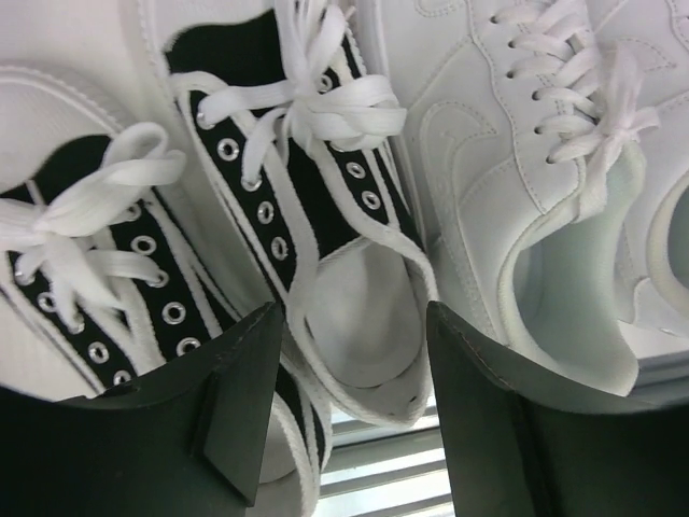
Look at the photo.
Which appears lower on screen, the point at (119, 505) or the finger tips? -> The point at (119, 505)
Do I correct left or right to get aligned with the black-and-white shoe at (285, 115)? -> Left
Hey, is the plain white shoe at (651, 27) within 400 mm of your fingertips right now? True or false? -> True
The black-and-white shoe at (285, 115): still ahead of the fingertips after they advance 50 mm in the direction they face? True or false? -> True
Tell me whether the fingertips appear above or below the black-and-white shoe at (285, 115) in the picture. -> Below
